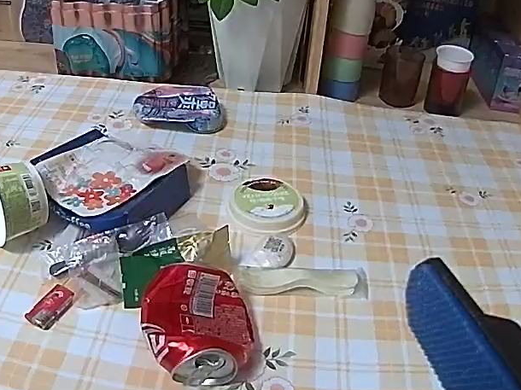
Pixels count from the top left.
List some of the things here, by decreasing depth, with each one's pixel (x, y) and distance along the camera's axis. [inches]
white paper cup: [449, 58]; 31.1 in
round plastic lid: [260, 206]; 22.1 in
green packet: [138, 269]; 17.8 in
small red candy wrapper: [49, 309]; 17.3 in
crushed red soda can: [196, 321]; 16.2 in

